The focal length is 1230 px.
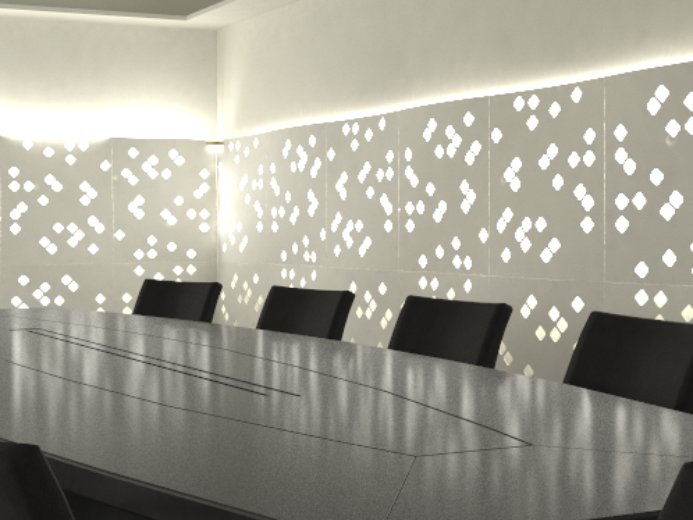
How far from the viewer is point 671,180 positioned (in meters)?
3.80

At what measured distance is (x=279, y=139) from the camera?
5947mm

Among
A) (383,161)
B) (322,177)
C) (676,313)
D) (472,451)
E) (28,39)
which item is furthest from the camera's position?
(28,39)

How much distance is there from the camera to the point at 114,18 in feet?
20.6

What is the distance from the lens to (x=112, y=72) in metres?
6.44

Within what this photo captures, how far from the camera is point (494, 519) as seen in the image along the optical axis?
122cm

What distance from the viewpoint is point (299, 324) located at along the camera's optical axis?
147 inches

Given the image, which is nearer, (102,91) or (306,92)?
(306,92)

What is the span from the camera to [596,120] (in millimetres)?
4080

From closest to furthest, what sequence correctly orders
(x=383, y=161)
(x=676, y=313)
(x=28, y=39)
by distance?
(x=676, y=313), (x=383, y=161), (x=28, y=39)

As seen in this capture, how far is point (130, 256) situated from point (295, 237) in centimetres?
102

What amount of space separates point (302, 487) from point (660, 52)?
115 inches

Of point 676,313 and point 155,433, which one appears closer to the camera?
point 155,433

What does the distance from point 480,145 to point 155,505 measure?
3.40 meters

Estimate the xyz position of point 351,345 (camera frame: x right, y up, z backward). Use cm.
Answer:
(1, -20, -297)

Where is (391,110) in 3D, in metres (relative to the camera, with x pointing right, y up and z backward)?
(0.18, 0.63, -5.24)

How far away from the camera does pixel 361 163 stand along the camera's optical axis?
5.34 metres

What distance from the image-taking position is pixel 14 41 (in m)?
6.17

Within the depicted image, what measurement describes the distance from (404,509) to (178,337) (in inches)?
78.1

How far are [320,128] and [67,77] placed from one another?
1550 mm

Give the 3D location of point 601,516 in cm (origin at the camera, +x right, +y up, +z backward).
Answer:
(25, -25, -124)

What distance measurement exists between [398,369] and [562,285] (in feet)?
5.99

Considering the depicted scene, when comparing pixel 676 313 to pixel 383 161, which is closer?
pixel 676 313
